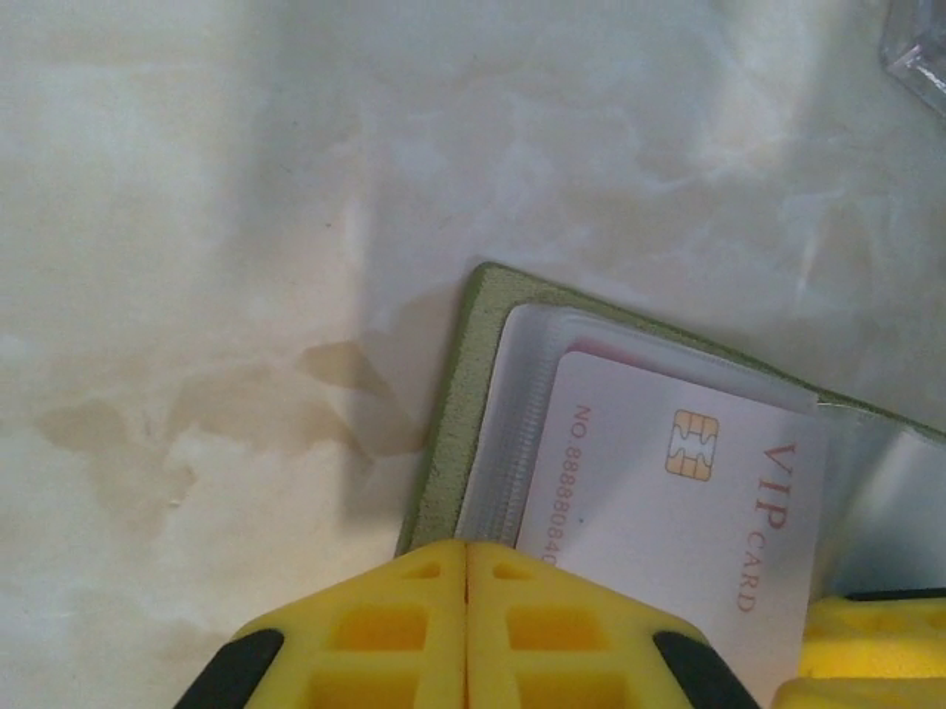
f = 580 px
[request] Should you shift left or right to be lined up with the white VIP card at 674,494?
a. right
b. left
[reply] a
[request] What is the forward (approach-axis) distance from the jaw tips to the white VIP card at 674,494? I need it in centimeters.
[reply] 1.3 cm
